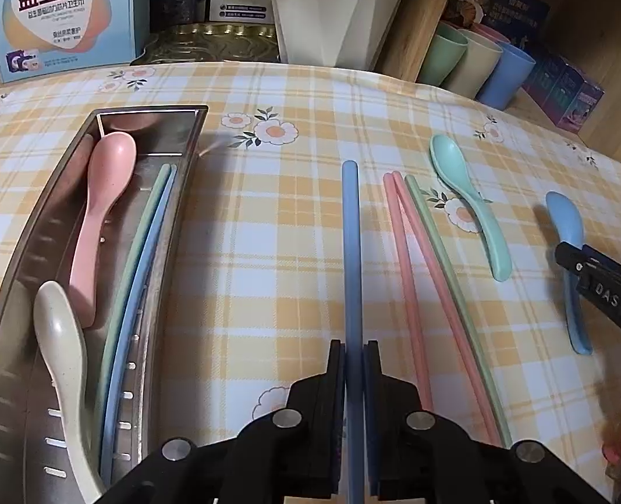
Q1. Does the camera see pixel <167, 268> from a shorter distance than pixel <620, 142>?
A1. yes

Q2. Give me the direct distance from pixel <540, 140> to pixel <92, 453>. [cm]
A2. 56.8

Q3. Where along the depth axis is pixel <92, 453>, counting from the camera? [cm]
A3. 13.1

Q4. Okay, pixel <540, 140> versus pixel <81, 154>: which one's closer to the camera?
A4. pixel <81, 154>

